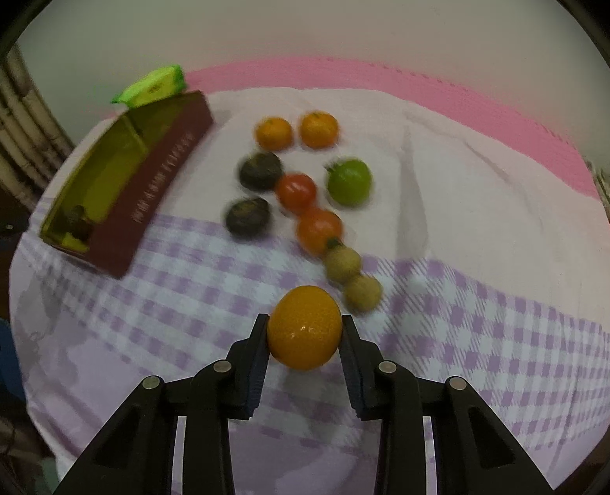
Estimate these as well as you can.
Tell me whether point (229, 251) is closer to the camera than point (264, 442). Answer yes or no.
no

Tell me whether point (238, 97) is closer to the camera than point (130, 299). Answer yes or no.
no

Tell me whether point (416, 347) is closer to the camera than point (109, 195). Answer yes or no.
yes

